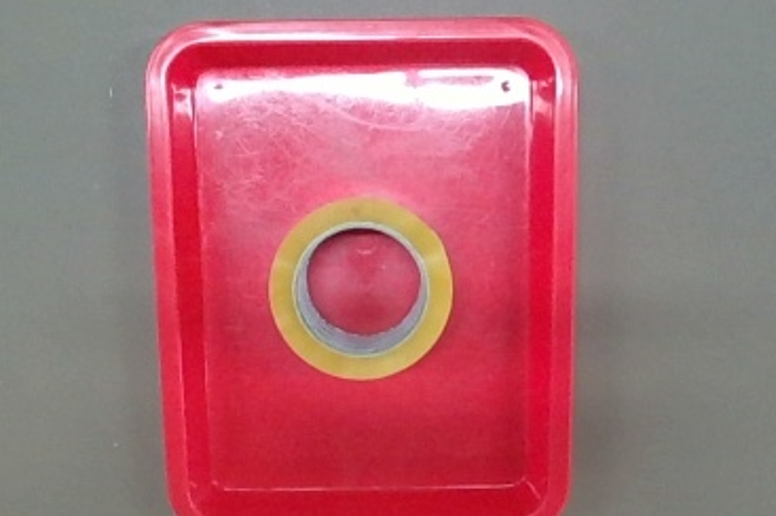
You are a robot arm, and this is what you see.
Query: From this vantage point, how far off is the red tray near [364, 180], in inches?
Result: 21.2 inches
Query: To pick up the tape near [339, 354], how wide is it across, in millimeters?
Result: 111 millimeters
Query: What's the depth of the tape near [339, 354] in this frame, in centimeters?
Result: 50.3 centimeters
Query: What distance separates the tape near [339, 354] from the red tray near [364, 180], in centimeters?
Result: 11.7 centimeters
